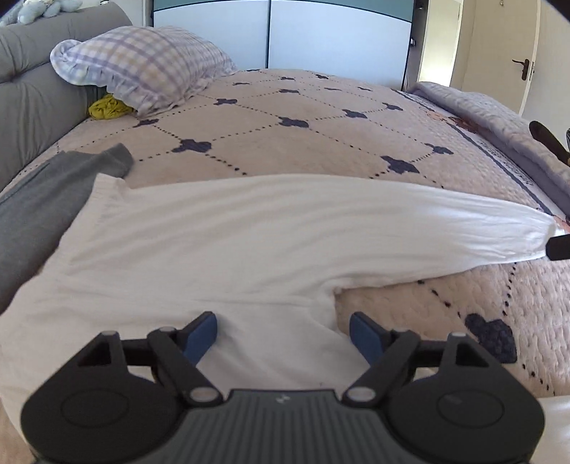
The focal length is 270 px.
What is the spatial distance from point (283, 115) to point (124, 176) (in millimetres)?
348

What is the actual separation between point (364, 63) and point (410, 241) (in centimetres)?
164.5

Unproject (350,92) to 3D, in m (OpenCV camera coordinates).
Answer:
(0.225, -0.487, 0.828)

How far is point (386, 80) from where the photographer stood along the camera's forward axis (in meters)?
1.478

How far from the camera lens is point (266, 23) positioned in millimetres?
1268

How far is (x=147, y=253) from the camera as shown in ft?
0.671

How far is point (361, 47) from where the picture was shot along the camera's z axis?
134.5 cm

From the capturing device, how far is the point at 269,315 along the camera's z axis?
0.160 meters

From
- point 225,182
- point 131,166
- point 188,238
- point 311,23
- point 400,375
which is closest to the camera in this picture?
point 400,375

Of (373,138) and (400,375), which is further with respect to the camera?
(373,138)

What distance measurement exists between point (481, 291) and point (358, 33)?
1714 mm

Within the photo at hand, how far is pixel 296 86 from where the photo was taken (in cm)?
80.3

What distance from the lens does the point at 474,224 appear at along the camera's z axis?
28.0cm

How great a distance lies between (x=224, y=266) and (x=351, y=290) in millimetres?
95

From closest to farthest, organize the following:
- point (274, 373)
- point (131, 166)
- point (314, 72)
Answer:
1. point (274, 373)
2. point (131, 166)
3. point (314, 72)

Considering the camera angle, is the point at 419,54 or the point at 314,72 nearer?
the point at 314,72

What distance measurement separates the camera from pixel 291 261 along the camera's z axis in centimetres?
20.9

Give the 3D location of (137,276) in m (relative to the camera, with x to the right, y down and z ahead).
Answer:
(-0.114, 0.032, 0.183)

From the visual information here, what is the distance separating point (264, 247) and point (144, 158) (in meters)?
0.266

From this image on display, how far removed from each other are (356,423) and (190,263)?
17.8cm

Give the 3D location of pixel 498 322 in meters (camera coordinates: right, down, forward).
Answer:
(0.188, 0.074, 0.169)

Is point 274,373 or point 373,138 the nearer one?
point 274,373

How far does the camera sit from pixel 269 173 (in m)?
0.323
